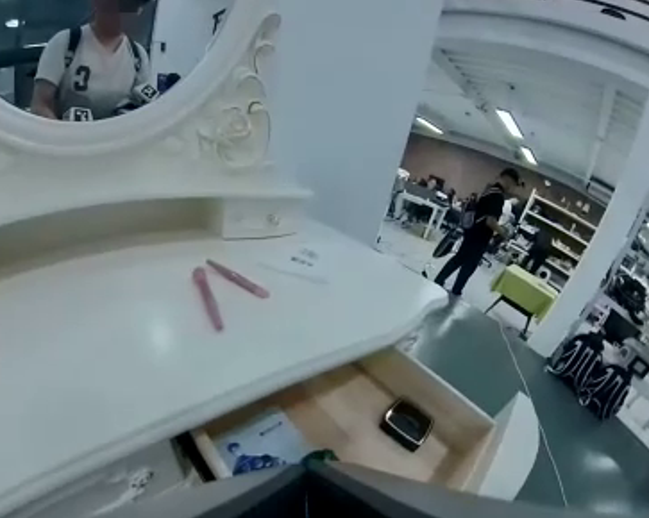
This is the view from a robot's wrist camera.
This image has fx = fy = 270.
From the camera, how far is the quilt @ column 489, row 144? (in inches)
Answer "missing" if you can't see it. missing
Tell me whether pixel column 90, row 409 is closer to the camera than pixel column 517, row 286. yes
